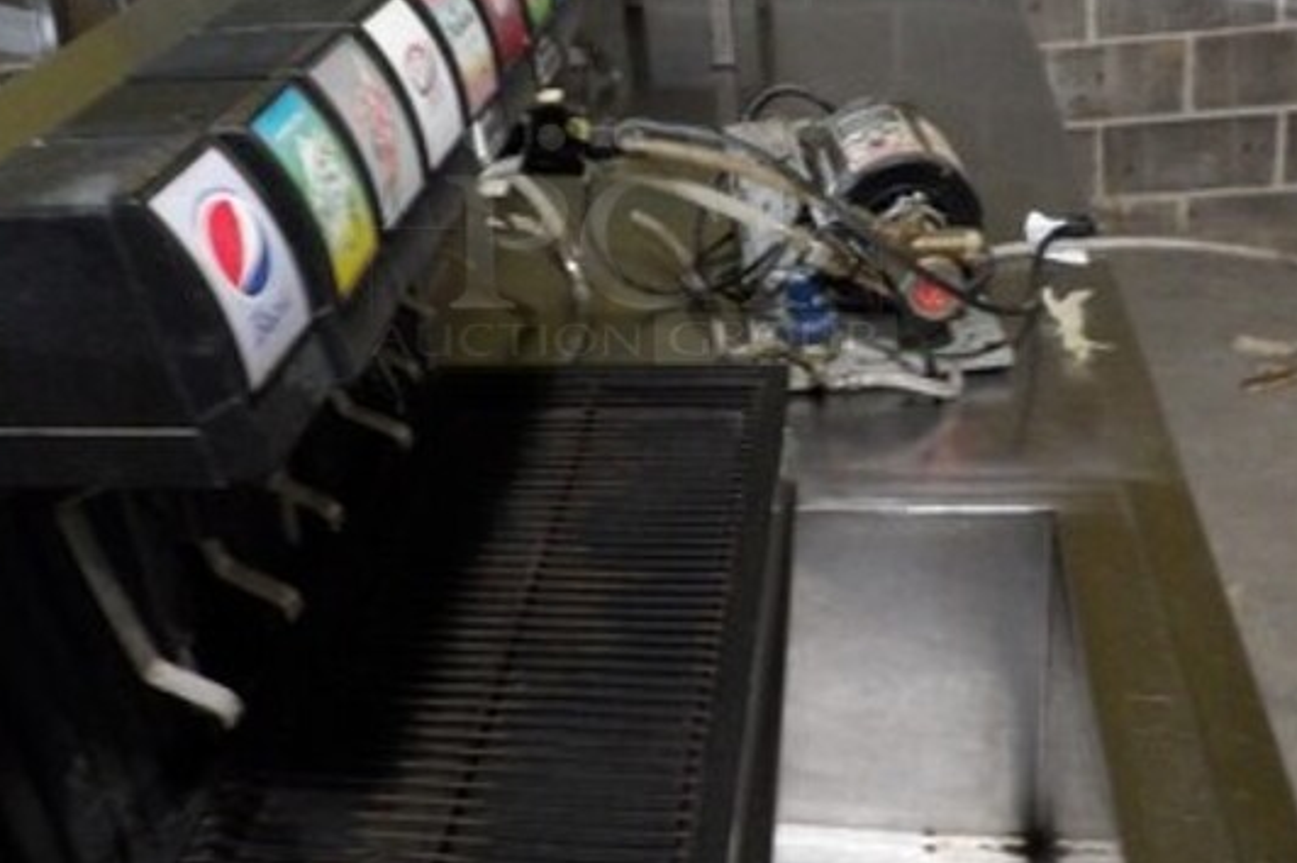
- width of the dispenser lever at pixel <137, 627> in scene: 14 mm
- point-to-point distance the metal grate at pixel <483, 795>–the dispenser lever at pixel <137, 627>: 174 mm
